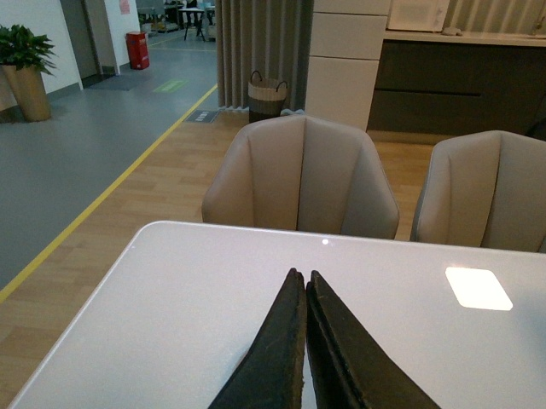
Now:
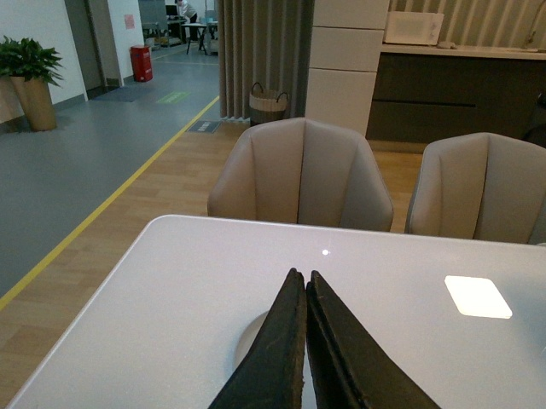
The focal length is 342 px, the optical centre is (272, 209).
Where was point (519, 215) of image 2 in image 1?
[531, 218]
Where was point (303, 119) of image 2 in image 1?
[303, 116]
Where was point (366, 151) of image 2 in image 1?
[370, 150]
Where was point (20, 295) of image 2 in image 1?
[13, 294]
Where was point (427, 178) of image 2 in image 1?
[435, 180]
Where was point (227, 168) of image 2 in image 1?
[222, 169]
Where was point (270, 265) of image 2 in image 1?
[267, 278]
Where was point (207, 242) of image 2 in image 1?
[201, 251]
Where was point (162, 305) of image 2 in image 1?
[151, 326]
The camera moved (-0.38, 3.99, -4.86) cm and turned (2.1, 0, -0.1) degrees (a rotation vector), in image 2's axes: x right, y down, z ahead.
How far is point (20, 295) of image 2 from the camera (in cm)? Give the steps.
Same point in image 1: (13, 294)
Lens distortion: small
Corrected for the turn = (13, 294) rotated by (-2.1, 0, 0.1) degrees = (10, 307)
Shift in y = 307 − 295 = 12 px
Pixels from centre = 307 − 209 = 98 px
Depth = (focal length × move down − pixels from centre × move ahead) ÷ shift = (342 × 3.99 − 98 × (-4.86)) ÷ 12 = (1364.58 − (-476.28)) ÷ 12 = 1840.86 ÷ 12 = 153.4 cm
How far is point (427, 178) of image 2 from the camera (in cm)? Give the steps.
Same point in image 1: (435, 180)
Lens distortion: small
Corrected for the turn = (435, 180) rotated by (-2.1, 0, 0.1) degrees = (435, 193)
Shift in y = 193 − 178 = 15 px
Pixels from centre = 193 − 209 = -16 px
Depth = (focal length × move down − pixels from centre × move ahead) ÷ shift = (342 × 3.99 − (-16) × (-4.86)) ÷ 15 = (1364.58 − 77.76) ÷ 15 = 1286.82 ÷ 15 = 85.8 cm
